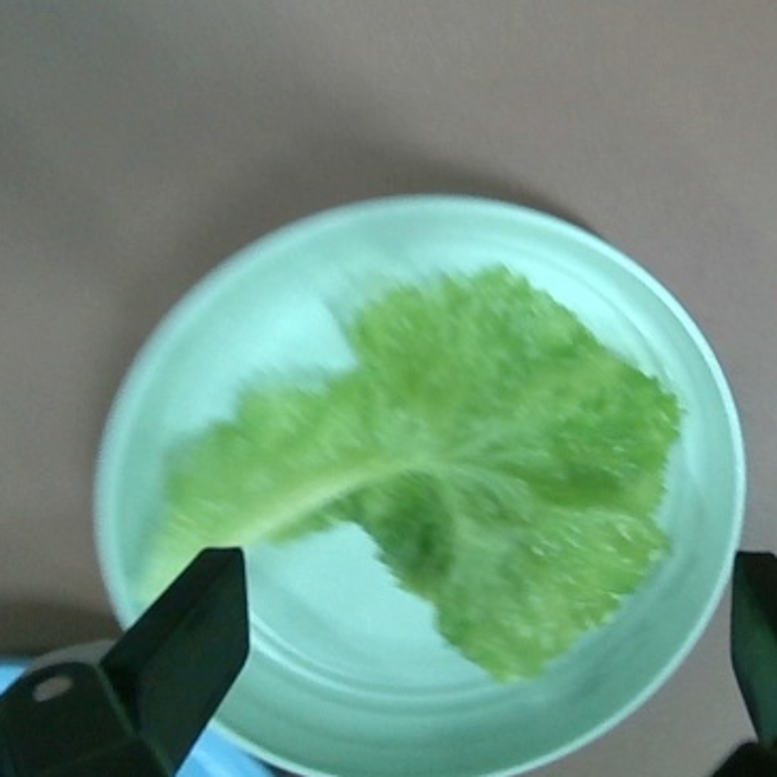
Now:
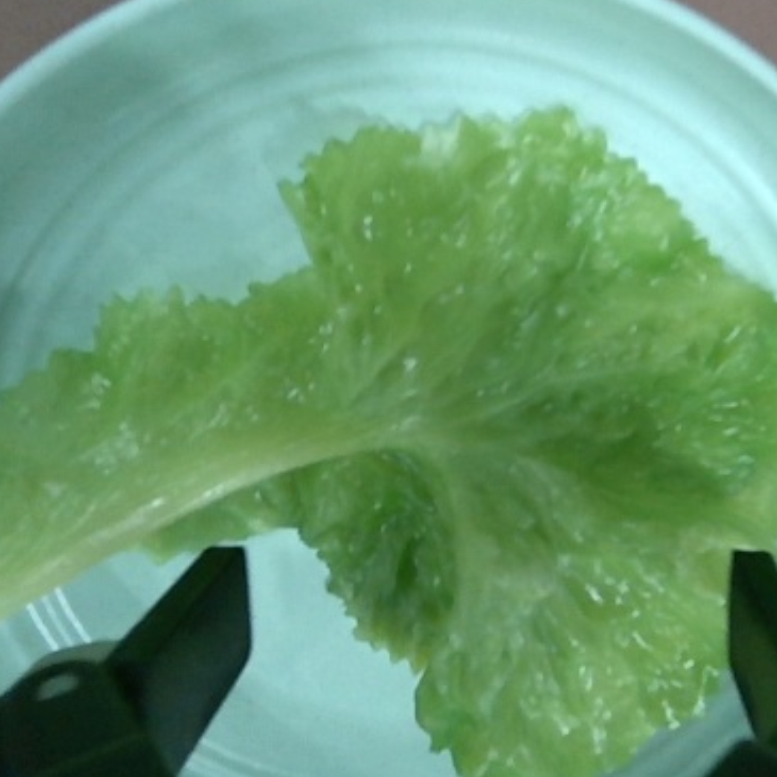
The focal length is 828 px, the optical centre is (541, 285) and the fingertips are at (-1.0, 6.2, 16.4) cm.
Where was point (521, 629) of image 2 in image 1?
[493, 571]
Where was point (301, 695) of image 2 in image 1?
[362, 626]
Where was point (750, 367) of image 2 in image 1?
[622, 411]
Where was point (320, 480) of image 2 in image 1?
[371, 492]
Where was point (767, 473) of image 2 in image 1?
[644, 473]
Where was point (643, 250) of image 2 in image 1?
[555, 344]
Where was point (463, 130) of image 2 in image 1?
[444, 284]
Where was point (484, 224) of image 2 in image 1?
[460, 337]
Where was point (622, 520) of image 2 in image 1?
[552, 506]
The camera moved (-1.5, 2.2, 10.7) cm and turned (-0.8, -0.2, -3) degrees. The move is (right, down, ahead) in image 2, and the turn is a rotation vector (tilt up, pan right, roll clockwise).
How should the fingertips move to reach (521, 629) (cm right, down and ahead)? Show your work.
Match in image 1: (493, 571)
Lens distortion: small
Corrected for the turn = (493, 571) rotated by (0.8, 0.2, 3) degrees = (482, 555)
Shift in y = 555 - 629 = -74 px
Pixels from centre = 555 - 285 = 270 px
Depth = (focal length * move down - pixels from centre * move ahead) / shift = (828 * 2.2 - 270 * 10.7) / (-74) = (1821.6 - 2889) / (-74) = -1067.4 / (-74) = 14.4 cm
Right of the camera = (x - centre x) * depth / focal length = (521 - 541) * 14.4 / 828 = -0.3 cm
Down from the camera = (y - centre y) * depth / focal length = (629 - 285) * 14.4 / 828 = 6.0 cm
Offset = (right, down, depth) - fingertips = (-0.3, 6.0, 14.4) - (-1.0, 6.2, 16.4) = (0.7, -0.2, -2.0) cm
Is that point where the fingertips would close? yes
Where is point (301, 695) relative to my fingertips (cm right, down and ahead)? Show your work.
Match in image 1: (362, 626)
Lens distortion: small
Corrected for the turn = (362, 626) rotated by (0.8, 0.2, 3) degrees = (349, 603)
Shift in y = 603 - 695 = -92 px
Pixels from centre = 603 - 285 = 318 px
Depth = (focal length * move down - pixels from centre * move ahead) / shift = (828 * 2.2 - 318 * 10.7) / (-92) = (1821.6 - 3402.6) / (-92) = -1581 / (-92) = 17.2 cm
Right of the camera = (x - centre x) * depth / focal length = (301 - 541) * 17.2 / 828 = -5.0 cm
Down from the camera = (y - centre y) * depth / focal length = (695 - 285) * 17.2 / 828 = 8.5 cm
Offset = (right, down, depth) - fingertips = (-5.0, 8.5, 17.2) - (-1.0, 6.2, 16.4) = (-4.0, 2.3, 0.8) cm
Is that point where the fingertips would close? no
